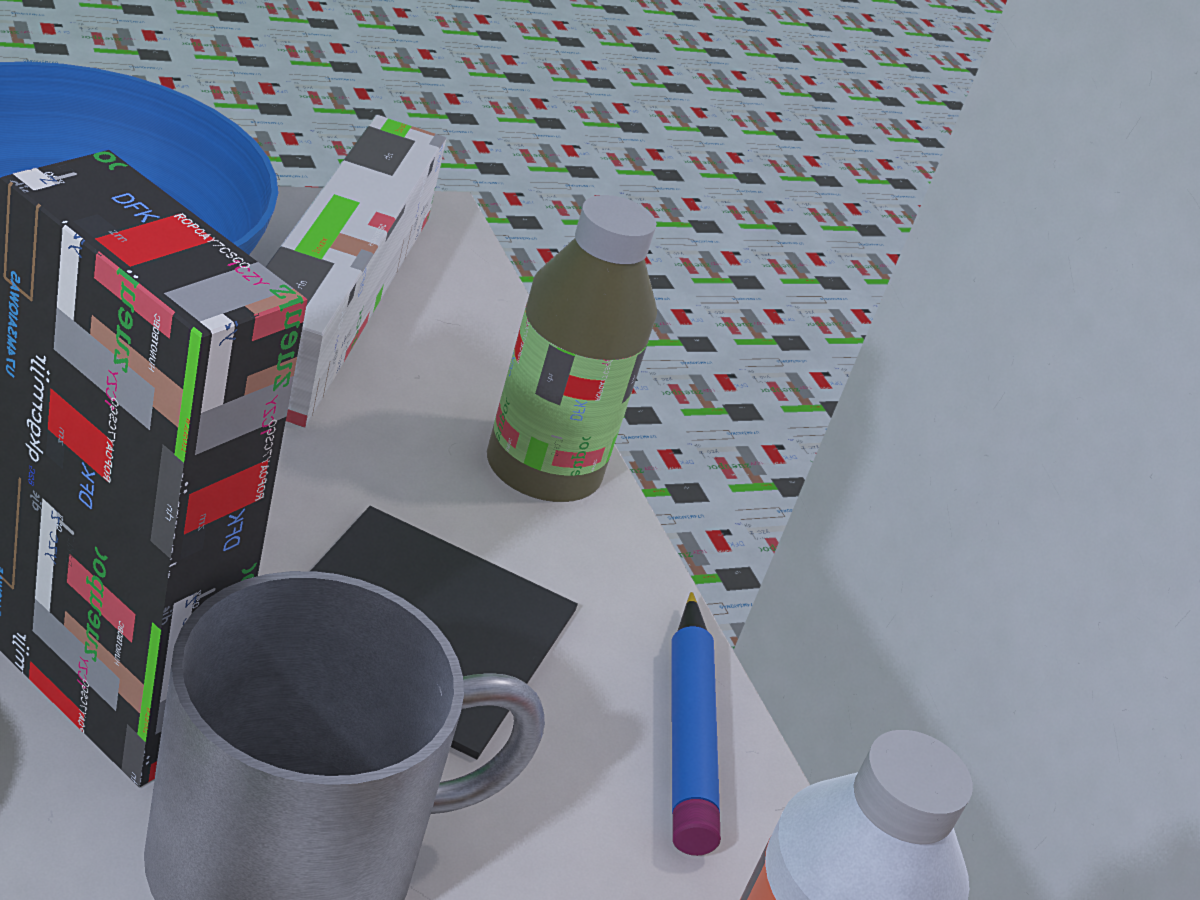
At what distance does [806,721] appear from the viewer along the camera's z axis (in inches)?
47.17

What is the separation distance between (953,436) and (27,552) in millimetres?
637

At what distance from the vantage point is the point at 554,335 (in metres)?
0.673

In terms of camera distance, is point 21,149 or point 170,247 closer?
point 170,247

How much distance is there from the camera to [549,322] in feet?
2.204

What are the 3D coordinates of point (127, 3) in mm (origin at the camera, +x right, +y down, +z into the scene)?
(-760, -718, 2715)

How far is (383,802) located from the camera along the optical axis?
1.553 ft

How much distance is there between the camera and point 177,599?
0.502 meters

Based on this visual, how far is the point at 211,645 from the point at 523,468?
0.729 ft

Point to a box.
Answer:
(355, 247)

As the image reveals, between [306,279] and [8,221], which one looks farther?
[306,279]

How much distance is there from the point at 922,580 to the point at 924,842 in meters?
0.618

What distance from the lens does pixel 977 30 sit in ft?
11.903

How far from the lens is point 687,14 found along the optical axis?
3.282m

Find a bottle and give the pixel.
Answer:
(577,356)

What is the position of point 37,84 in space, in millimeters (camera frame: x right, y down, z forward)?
(-263, -171, 788)

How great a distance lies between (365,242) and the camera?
29.49 inches

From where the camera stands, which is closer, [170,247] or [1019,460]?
[170,247]

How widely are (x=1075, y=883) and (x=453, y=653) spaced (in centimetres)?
57.0
